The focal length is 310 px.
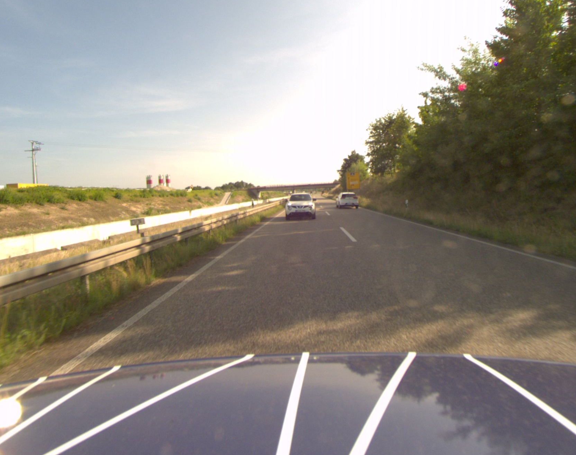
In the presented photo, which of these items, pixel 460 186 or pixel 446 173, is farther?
pixel 446 173

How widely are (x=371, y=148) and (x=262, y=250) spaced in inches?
1792

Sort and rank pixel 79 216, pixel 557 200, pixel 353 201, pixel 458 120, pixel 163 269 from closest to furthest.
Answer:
1. pixel 163 269
2. pixel 557 200
3. pixel 458 120
4. pixel 353 201
5. pixel 79 216

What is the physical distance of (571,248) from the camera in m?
6.75

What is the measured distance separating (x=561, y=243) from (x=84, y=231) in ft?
167

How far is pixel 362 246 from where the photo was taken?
30.9ft

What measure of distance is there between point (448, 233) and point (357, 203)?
600 inches

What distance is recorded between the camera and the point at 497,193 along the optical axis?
15719mm

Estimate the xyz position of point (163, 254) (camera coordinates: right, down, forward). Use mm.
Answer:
(-2642, 566, 7090)

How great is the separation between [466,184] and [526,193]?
589cm

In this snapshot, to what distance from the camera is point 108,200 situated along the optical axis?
2977 inches

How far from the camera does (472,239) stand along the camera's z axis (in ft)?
32.8

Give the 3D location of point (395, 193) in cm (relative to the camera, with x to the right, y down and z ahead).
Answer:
(1192, -373, 3342)

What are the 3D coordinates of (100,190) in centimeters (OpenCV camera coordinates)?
(-4302, -878, 7503)

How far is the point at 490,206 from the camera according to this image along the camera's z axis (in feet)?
50.3

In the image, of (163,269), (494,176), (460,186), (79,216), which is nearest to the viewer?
(163,269)

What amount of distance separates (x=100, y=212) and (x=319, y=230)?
6569cm

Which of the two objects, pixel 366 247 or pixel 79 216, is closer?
pixel 366 247

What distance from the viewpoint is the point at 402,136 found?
4285 centimetres

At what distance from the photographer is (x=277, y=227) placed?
15788 millimetres

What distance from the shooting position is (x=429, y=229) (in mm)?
12758

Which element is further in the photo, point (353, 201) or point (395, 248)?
point (353, 201)

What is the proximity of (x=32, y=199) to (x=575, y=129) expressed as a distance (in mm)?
71926
